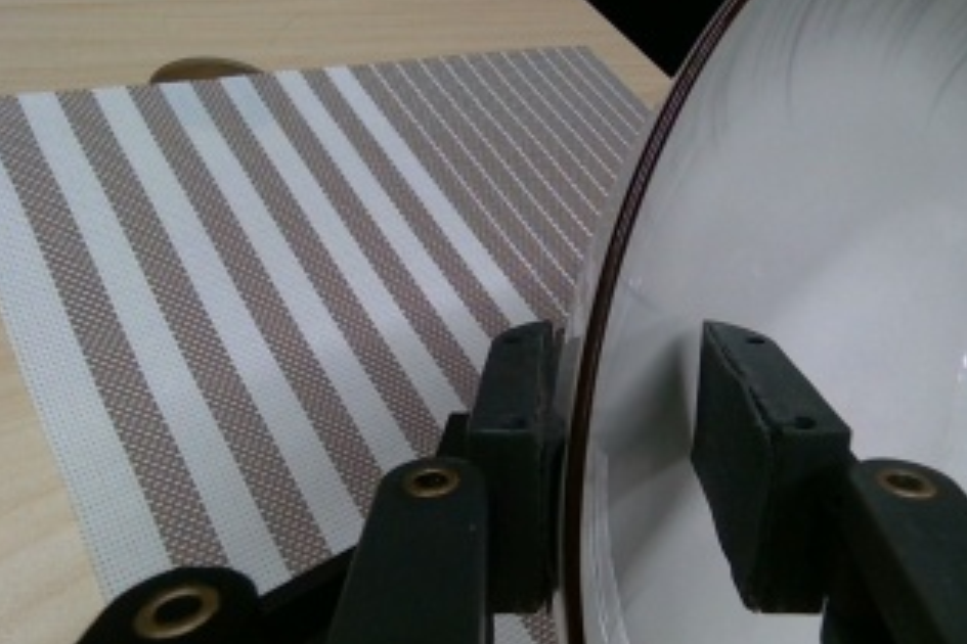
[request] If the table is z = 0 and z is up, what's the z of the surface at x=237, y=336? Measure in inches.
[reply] 0.0
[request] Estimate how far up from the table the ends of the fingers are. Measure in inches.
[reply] 4.0
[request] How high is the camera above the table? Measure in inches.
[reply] 7.3
